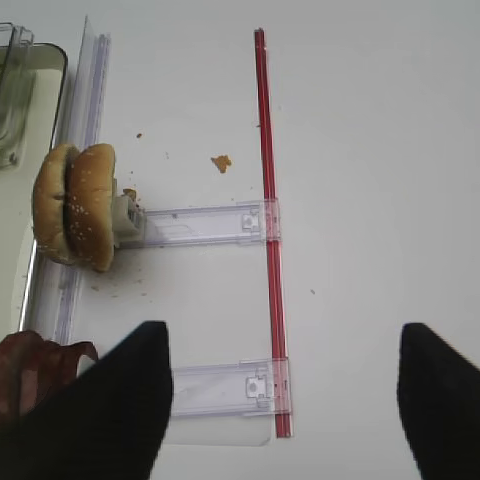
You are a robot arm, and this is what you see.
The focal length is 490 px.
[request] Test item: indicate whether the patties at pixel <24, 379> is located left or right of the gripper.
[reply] left
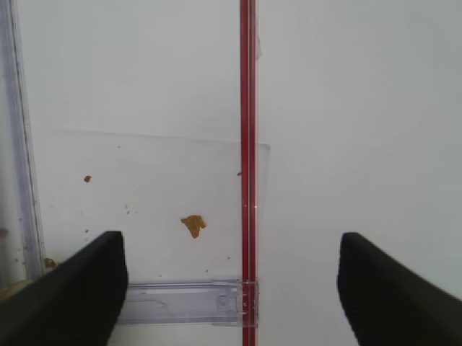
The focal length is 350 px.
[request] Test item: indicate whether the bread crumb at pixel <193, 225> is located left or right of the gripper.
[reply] left
